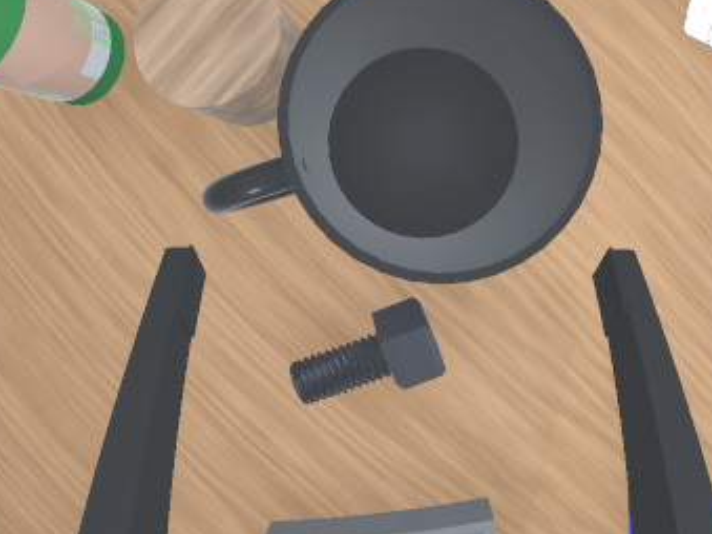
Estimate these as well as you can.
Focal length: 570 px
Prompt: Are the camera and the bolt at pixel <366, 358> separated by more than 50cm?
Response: No.

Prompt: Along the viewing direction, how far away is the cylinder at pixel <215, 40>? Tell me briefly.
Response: 17.3cm from the camera.

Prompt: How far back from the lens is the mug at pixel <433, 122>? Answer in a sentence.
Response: The camera is 22.9cm from the mug at pixel <433, 122>.

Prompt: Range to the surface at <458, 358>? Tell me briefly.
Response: 24.8cm.

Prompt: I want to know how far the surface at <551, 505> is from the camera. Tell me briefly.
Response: Close to 25.7cm.

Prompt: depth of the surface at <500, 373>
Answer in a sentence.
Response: It's 24.8cm away.

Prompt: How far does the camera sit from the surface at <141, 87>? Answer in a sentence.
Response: The surface at <141, 87> sits about 23.9cm away.

